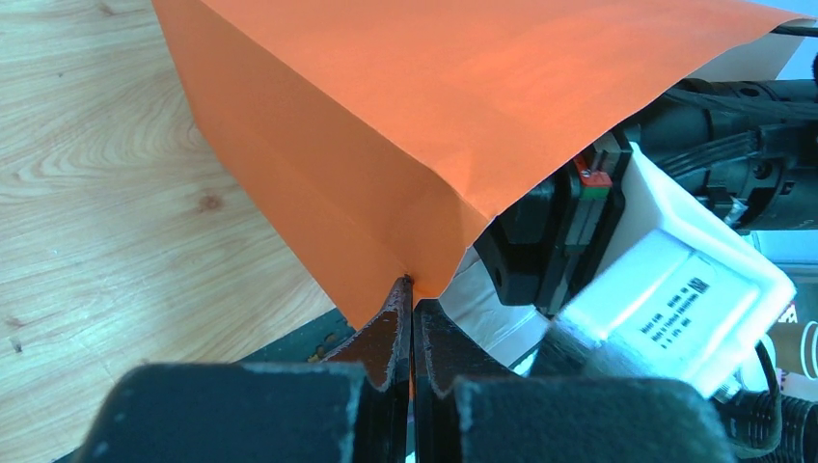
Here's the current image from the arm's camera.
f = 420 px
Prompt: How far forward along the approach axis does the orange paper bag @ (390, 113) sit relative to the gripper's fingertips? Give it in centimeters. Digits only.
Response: 2.0

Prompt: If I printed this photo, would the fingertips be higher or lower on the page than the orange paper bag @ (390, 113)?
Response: Lower

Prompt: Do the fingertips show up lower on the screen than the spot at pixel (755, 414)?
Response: No

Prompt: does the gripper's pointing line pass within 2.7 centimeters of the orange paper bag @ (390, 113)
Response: No

